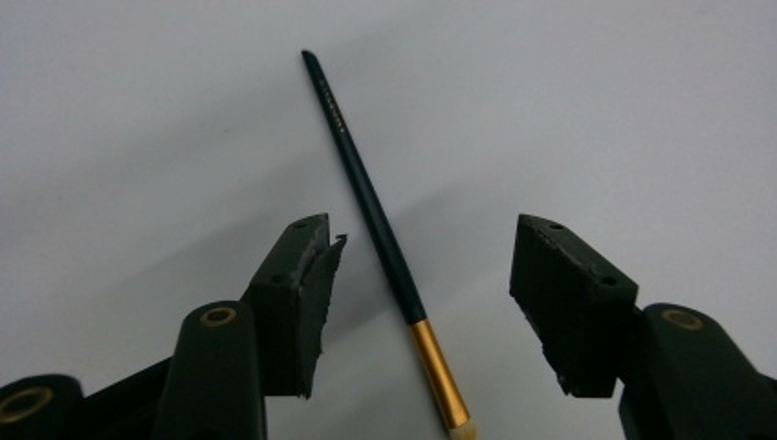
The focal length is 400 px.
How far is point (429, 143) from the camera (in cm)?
15.2
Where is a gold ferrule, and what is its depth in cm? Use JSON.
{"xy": [449, 398], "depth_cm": 13.1}
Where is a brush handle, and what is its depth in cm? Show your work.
Pixel: (387, 246)
Edges: (314, 55), (416, 321)
Size in pixels = sqrt((416 - 314)^2 + (321 - 55)^2) = 285 px
Real size ≈ 10.7 cm
Depth = focal length * real size / size in pixels = 400 * 10.7 / 285 = 15.0 cm
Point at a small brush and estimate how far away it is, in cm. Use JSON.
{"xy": [404, 294], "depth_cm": 13.8}
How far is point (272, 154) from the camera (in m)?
0.145
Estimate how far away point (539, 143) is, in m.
0.157
